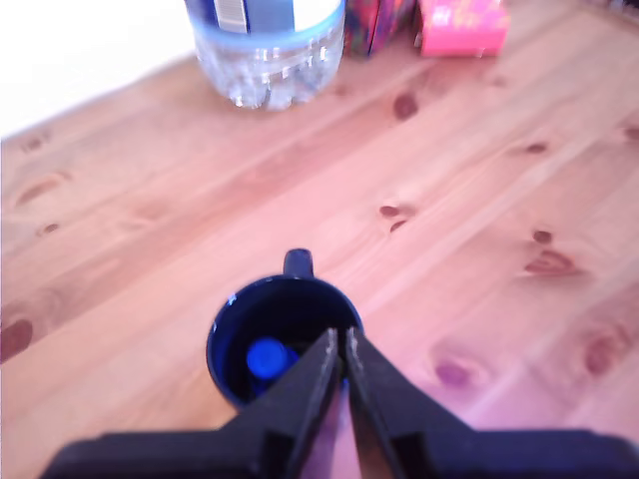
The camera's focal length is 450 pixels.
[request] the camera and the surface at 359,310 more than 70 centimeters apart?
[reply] No
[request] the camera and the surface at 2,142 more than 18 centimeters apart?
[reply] Yes
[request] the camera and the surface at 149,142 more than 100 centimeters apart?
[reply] No
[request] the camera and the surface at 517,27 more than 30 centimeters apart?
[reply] Yes
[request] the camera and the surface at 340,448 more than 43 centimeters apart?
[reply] No
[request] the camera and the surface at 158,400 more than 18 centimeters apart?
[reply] Yes
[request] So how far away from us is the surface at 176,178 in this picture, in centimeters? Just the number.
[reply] 42.3
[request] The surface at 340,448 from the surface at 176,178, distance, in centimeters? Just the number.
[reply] 27.8
